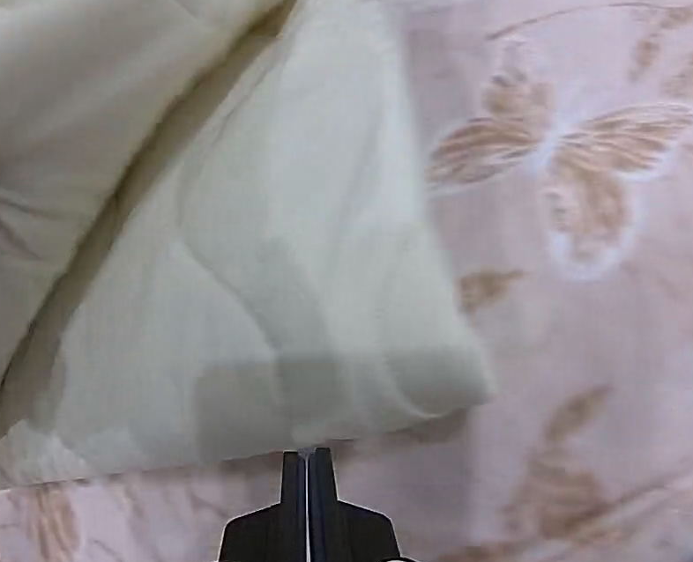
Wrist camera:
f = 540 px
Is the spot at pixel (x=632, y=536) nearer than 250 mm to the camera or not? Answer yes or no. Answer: yes
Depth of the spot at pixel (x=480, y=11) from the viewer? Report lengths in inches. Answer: approx. 11.8 in
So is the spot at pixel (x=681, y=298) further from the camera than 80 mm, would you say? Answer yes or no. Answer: yes
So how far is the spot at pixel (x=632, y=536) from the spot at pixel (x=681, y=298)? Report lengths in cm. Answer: approx. 8.9 cm
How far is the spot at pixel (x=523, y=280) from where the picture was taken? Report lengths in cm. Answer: approx. 21.1 cm
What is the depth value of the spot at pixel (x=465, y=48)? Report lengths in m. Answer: approx. 0.287 m
